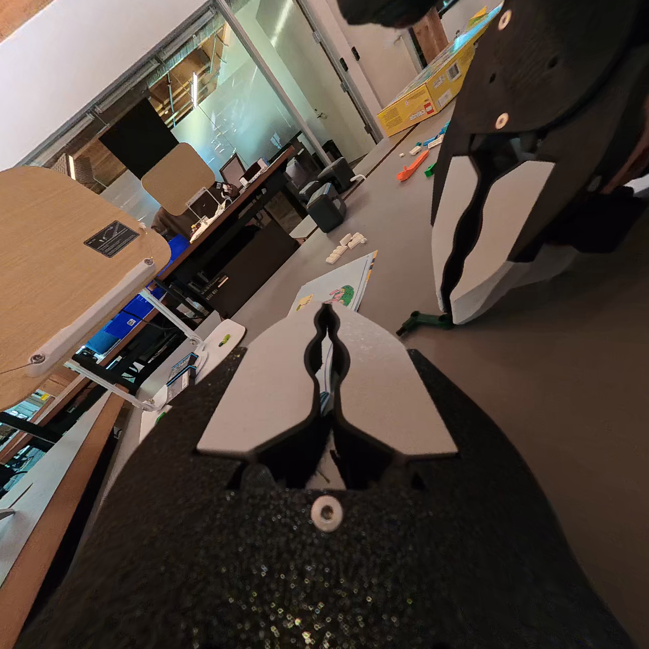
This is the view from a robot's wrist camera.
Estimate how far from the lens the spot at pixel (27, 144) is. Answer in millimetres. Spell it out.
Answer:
two thousand six hundred ninety-six millimetres
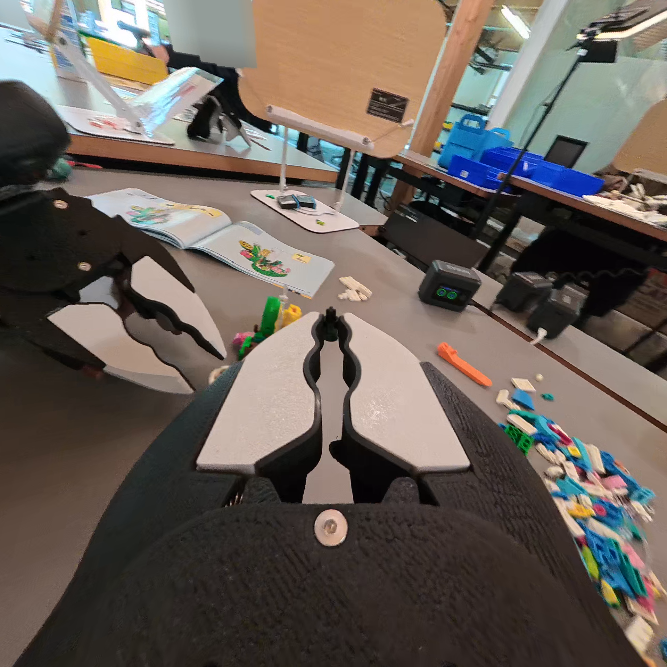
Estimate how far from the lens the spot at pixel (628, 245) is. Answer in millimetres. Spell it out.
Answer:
one thousand two hundred millimetres
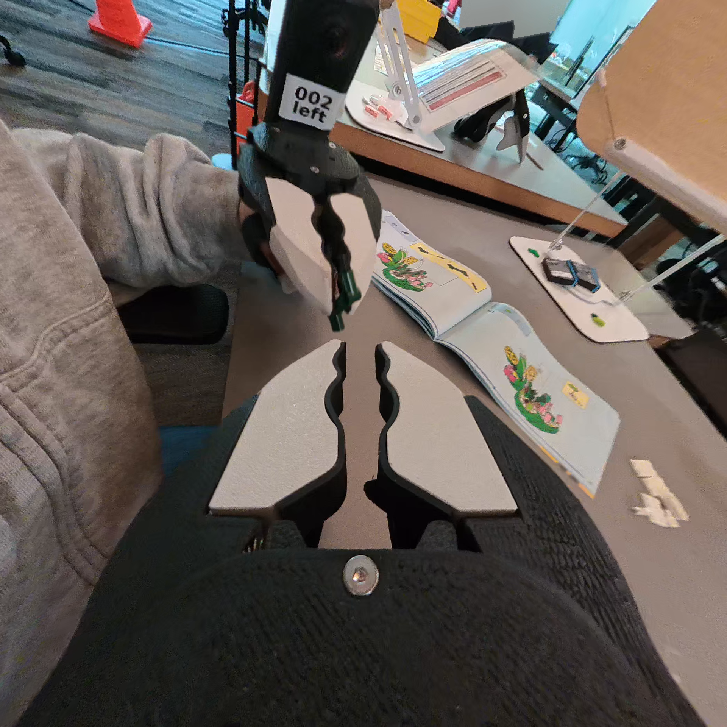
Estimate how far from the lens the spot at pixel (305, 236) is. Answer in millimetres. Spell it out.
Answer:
one hundred sixty-eight millimetres
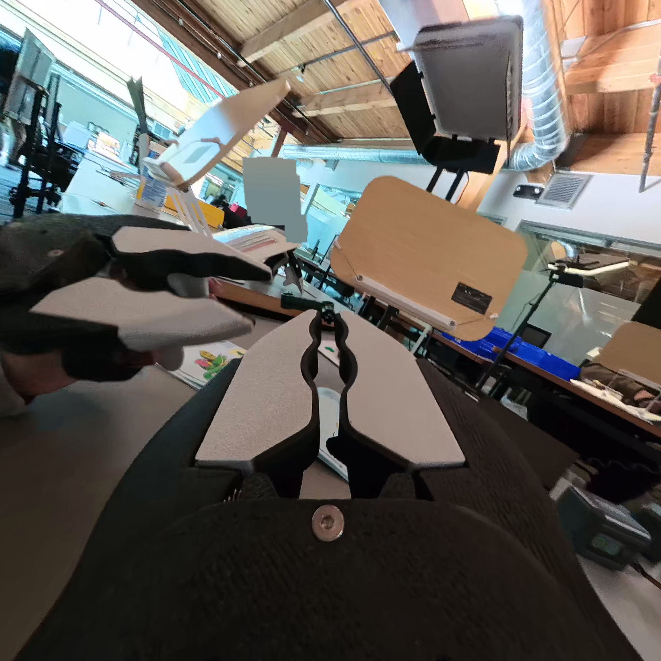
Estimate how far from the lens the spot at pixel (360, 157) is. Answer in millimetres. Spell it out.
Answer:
four thousand seven hundred seven millimetres
